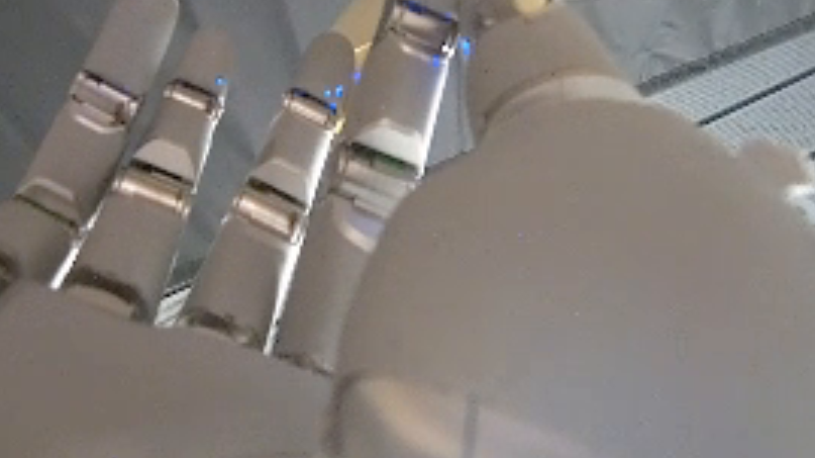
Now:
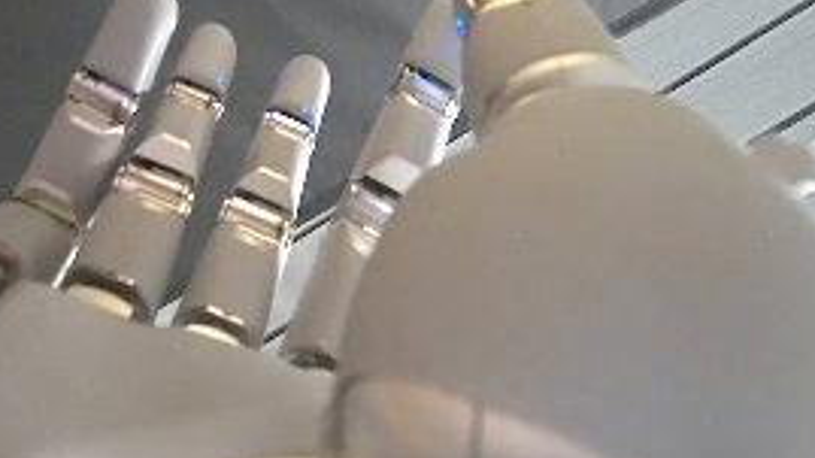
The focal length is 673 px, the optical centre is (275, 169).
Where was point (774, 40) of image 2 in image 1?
hidden
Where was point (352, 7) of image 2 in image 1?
hidden
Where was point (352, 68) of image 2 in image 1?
hidden
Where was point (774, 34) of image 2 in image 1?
hidden
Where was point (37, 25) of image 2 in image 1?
out of view
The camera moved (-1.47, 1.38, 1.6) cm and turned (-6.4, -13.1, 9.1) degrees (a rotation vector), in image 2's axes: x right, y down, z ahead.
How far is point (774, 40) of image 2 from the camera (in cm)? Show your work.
Same point in image 1: hidden, so can't triangulate
Estimated depth ≈ 80.0 cm
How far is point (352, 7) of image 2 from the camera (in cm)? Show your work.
Same point in image 1: hidden, so can't triangulate
Estimated depth ≈ 65.5 cm
